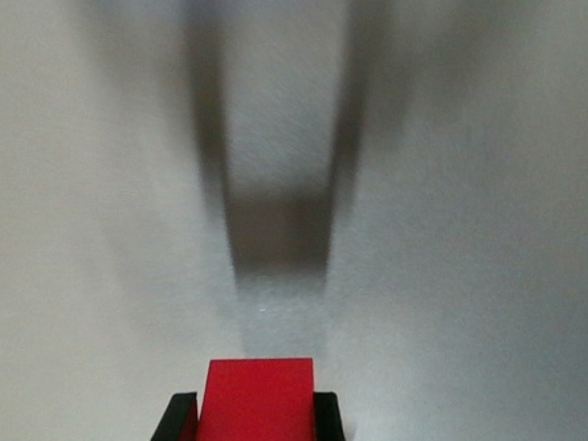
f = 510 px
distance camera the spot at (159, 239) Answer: 19 centimeters.
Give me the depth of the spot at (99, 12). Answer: 14 centimeters.
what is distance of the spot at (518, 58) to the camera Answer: 14 centimeters.
